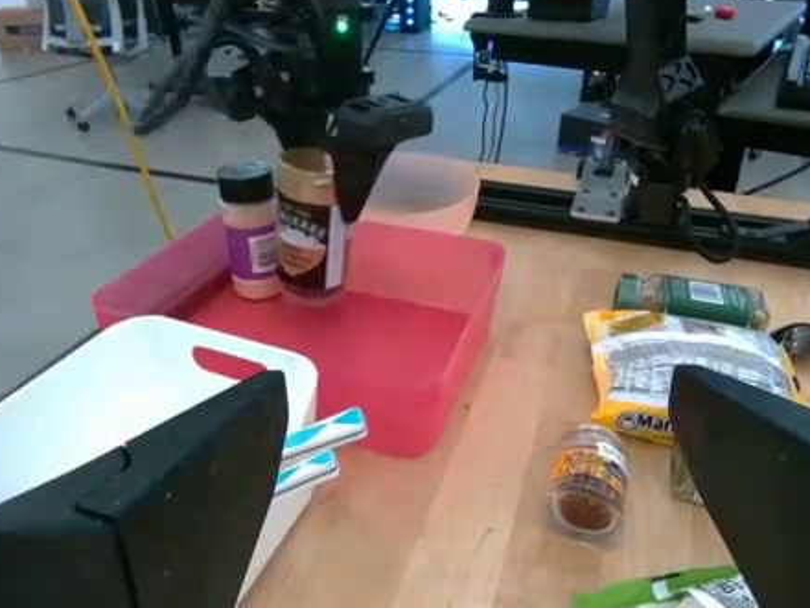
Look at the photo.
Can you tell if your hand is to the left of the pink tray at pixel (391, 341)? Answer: no
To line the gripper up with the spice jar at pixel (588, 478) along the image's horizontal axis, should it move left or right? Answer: right
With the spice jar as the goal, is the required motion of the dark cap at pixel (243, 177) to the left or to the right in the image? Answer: right
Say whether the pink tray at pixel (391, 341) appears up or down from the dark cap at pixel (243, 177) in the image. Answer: down
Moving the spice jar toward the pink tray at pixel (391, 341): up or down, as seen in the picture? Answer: up
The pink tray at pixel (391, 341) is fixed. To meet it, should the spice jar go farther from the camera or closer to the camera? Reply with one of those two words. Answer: farther
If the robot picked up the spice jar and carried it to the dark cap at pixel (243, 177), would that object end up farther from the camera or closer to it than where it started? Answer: farther
